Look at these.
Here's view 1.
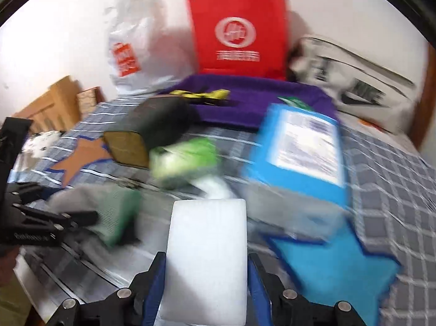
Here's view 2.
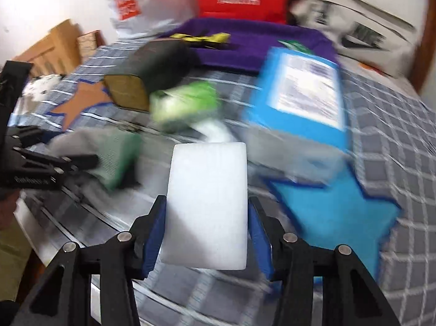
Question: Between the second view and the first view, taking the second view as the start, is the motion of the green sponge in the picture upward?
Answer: no

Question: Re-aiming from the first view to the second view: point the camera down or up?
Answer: down

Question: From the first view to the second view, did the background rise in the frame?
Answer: yes

